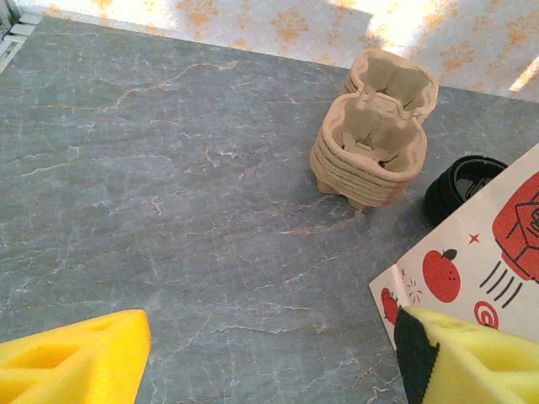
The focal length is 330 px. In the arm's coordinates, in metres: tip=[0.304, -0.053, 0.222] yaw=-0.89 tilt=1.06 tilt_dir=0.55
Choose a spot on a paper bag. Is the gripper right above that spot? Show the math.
Paper bag: pixel (472, 271)
Where the gripper would land: (218, 389)
Offset right in the image ~ 0.145 m
Offset up in the image ~ 0.055 m
Image right, in the arm's axes = (cos(yaw), sin(yaw)) = (cos(-0.89), sin(-0.89)) = (0.629, -0.777)
Image up, in the arm's axes = (-sin(yaw), cos(yaw)) = (0.777, 0.629)
Move = offset right * image right + offset up * image up = 0.145 * (0.629, -0.777) + 0.055 * (0.777, 0.629) = (0.134, -0.078) m
New position = tip + move = (0.304, -0.053) + (0.134, -0.078) = (0.438, -0.131) m
Length of the move = sqrt(0.134**2 + (-0.078)**2) = 0.155 m
Lined up (within 0.02 m)? 0.155 >= 0.02, so no
